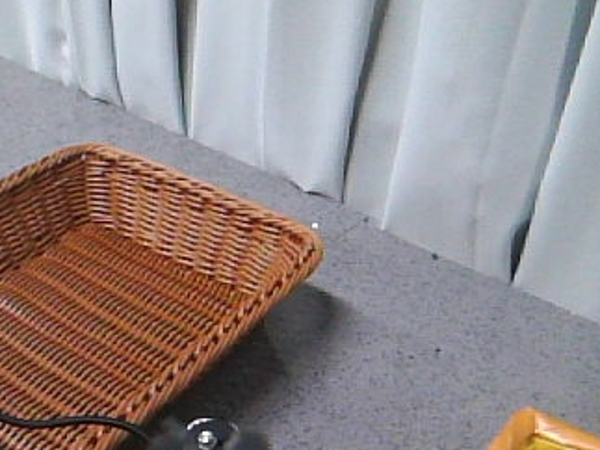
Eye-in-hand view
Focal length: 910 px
**How much is the distance from the surface at (381,60) to the surface at (136,142), in cm?**
~25.6 cm

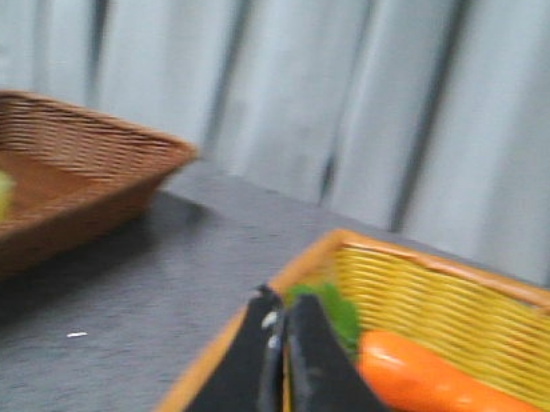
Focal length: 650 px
**How much is the distance from the surface at (433,47) to the surface at (530,392), in cm?**
~33.4 cm

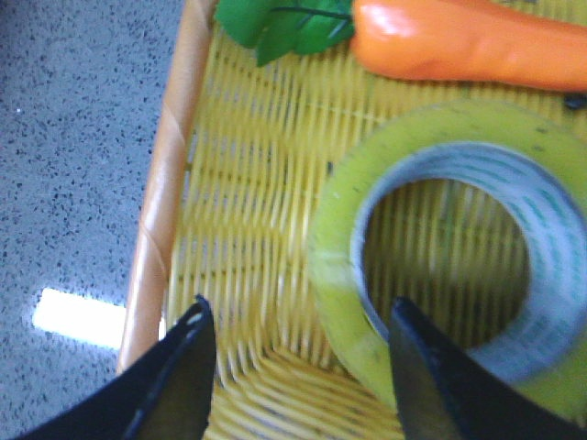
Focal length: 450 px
**How much is the distance from the surface at (361,354) to the surface at (80,373), in cm?**
~14.8 cm

